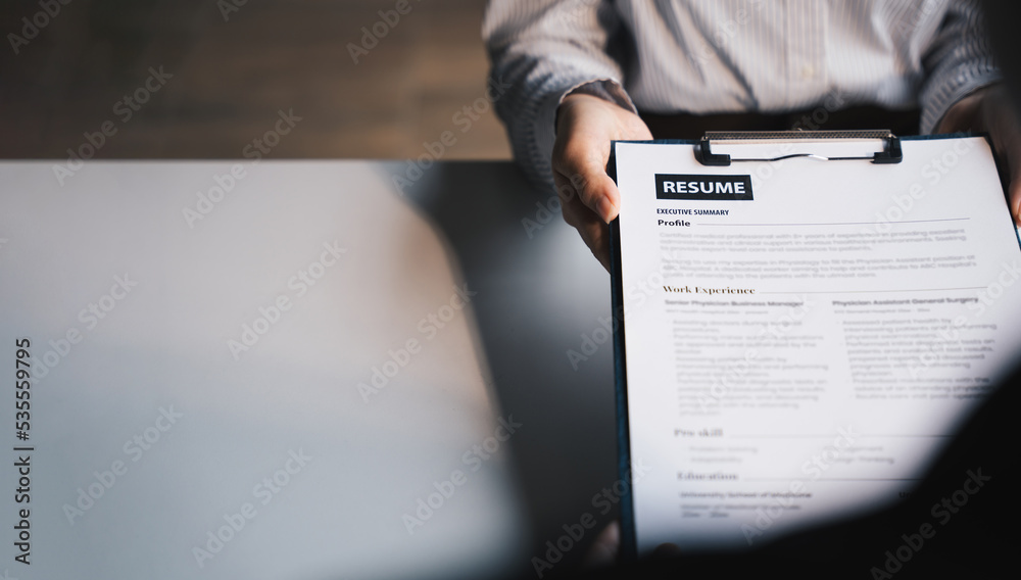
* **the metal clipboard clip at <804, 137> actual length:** 12 cm
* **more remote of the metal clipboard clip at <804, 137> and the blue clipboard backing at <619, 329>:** the metal clipboard clip
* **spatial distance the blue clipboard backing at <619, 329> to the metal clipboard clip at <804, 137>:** 18 cm
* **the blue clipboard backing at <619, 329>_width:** 21 cm
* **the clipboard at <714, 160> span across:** 25 cm
